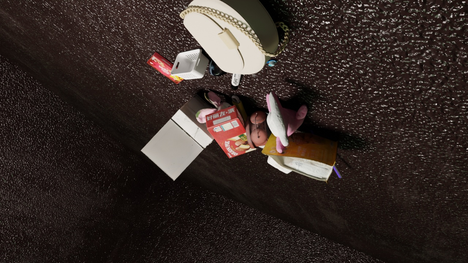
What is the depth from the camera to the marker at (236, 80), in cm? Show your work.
Edges: (237, 73), (234, 90)
Actual size parallel to the image plane ≈ 5.1 cm
Size in pixels = √((237 − 234)² + (90 − 73)²) = 17 px
Focal length ≈ 340 px
Distance = focal length × actual size / size in pixels = 340 × 5.1 / 17 = 102.0 cm
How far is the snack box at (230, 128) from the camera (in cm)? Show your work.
Edges: (219, 110), (238, 155)
Actual size parallel to the image plane ≈ 17.6 cm
Size in pixels = √((238 − 219)² + (155 − 110)²) = 49 px
Distance = focal length × actual size / size in pixels = 340 × 17.6 / 49 = 122.1 cm
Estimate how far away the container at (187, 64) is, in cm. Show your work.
Edges: (173, 64), (208, 64)
Actual size parallel to the image plane ≈ 10.9 cm
Size in pixels = 208 − 173 = 35 px
Distance = focal length × actual size / size in pixels = 340 × 10.9 / 35 = 105.9 cm
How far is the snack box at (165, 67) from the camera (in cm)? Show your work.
Edges: (151, 57), (182, 80)
Actual size parallel to the image plane ≈ 14.1 cm
Size in pixels = √((182 − 151)² + (80 − 57)²) = 39 px
Distance = focal length × actual size / size in pixels = 340 × 14.1 / 39 = 122.9 cm
